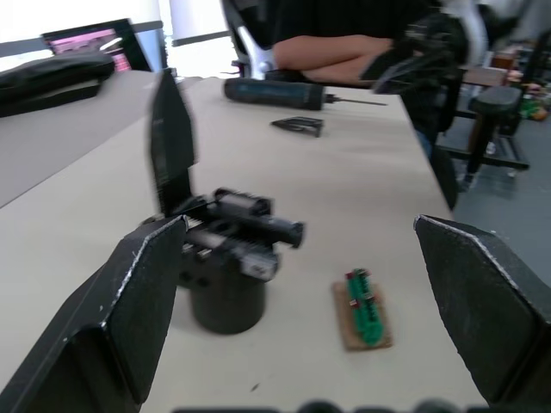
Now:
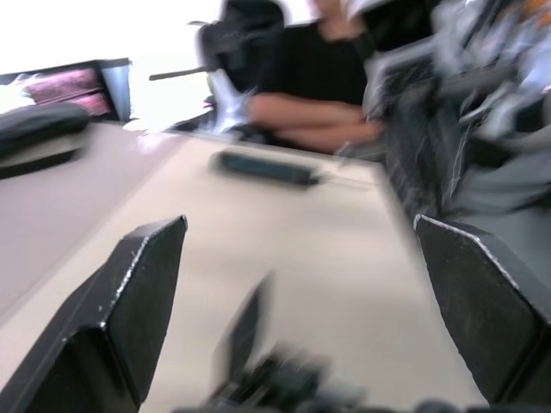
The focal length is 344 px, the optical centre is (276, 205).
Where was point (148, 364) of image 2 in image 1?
on the gripper
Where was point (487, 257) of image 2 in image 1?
on the gripper
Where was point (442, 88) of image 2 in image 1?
out of view
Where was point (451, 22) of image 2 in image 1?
out of view
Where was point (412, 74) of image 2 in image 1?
out of view
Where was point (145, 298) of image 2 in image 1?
on the gripper
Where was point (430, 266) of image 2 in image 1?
on the gripper
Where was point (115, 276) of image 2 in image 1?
on the gripper
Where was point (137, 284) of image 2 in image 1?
on the gripper
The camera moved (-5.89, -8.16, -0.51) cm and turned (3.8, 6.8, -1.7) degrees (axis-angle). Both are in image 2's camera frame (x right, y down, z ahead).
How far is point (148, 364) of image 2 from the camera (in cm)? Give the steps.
Same point in image 1: it moves with the camera, so can't triangulate
Depth by eye ≈ 7.2 cm
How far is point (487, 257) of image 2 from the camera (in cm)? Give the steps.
Same point in image 1: it moves with the camera, so can't triangulate
Depth by eye ≈ 6.9 cm
